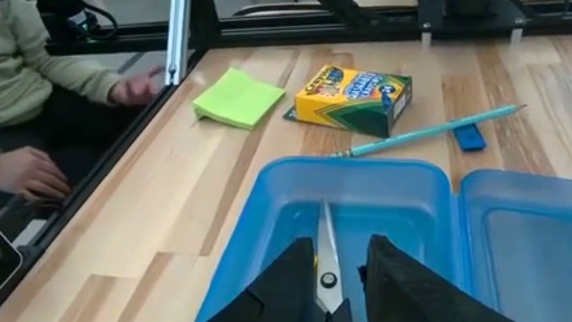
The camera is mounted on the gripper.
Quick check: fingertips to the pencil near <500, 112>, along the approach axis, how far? 29.2 cm.
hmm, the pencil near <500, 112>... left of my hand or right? Right.
